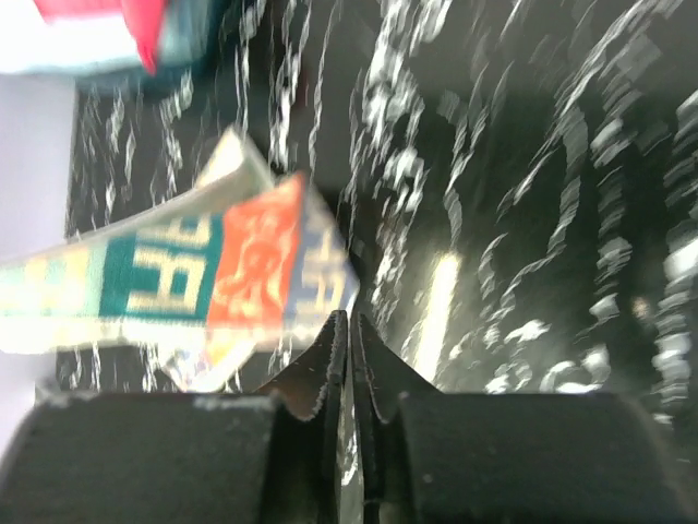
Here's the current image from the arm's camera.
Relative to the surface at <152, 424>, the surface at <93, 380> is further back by 56 cm.
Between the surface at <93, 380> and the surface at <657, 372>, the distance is 65 cm.
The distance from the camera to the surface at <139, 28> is 34 cm.
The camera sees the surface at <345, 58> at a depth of 35 cm.
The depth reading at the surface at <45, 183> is 61 cm.
